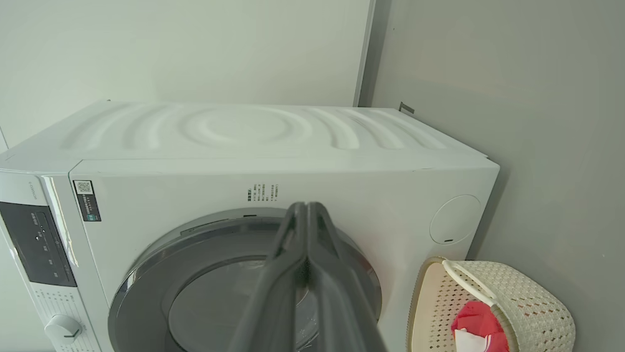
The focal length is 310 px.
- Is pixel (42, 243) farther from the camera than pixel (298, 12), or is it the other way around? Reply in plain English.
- Of pixel (42, 243) and pixel (298, 12), the more distant from the viewpoint is pixel (298, 12).
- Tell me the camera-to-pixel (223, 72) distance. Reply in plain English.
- Looking through the camera, pixel (223, 72) is about 83.0cm away.
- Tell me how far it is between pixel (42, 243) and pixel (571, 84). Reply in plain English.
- Measured in 3D, the distance from pixel (42, 243) to pixel (571, 84) is 67.6cm.
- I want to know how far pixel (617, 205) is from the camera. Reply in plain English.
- The range from the camera to pixel (617, 205) is 32.8cm.
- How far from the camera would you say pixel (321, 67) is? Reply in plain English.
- In this image, the depth of pixel (321, 67) is roughly 89.0cm.
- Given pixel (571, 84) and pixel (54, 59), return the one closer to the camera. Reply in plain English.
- Between pixel (571, 84) and pixel (54, 59), the one more in the foreground is pixel (571, 84).
